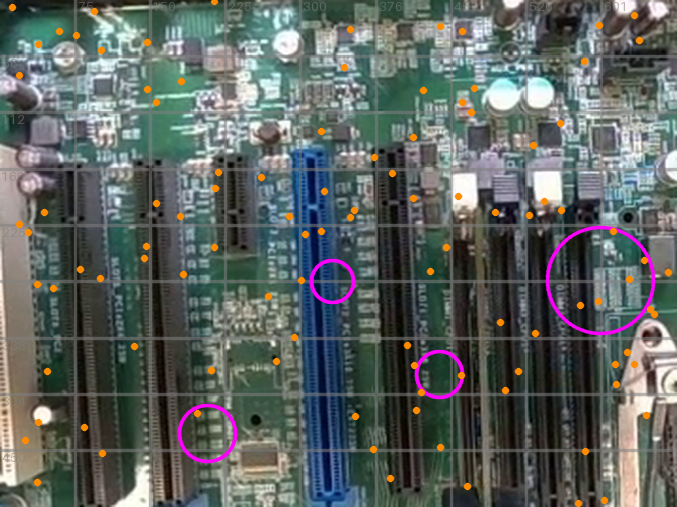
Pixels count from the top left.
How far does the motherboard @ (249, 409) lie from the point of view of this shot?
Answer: about 20.4 centimetres
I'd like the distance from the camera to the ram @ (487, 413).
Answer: about 18.9 centimetres
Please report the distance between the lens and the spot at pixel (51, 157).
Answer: about 20.8 centimetres
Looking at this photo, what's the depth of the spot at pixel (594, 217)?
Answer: about 18.4 centimetres
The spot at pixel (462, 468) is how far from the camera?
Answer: about 19.6 centimetres
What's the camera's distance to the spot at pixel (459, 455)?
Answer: about 19.7 centimetres
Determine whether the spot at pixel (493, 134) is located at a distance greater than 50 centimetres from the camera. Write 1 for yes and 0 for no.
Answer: 0
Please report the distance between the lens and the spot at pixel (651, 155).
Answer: about 19.6 centimetres
